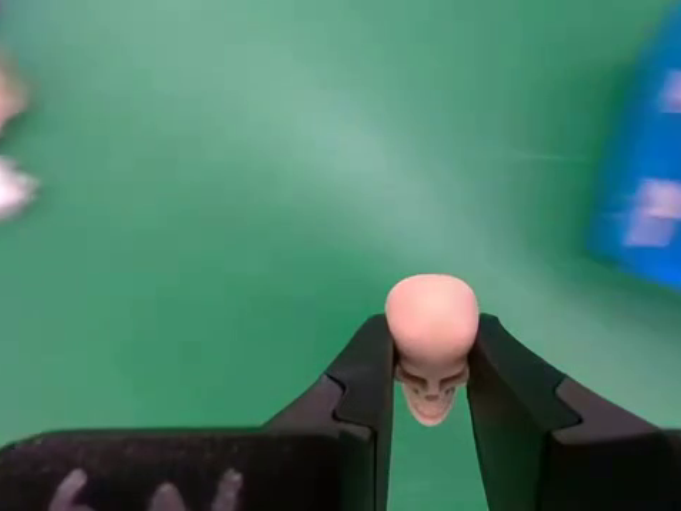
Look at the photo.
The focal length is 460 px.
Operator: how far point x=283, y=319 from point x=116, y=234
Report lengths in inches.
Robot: around 2.8 inches
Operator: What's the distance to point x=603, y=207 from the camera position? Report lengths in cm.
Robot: around 17.4 centimetres
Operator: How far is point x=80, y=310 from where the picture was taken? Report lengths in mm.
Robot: around 183 millimetres
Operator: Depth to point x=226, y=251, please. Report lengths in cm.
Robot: around 18.0 centimetres
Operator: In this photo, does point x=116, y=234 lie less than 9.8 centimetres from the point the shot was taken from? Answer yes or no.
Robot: no
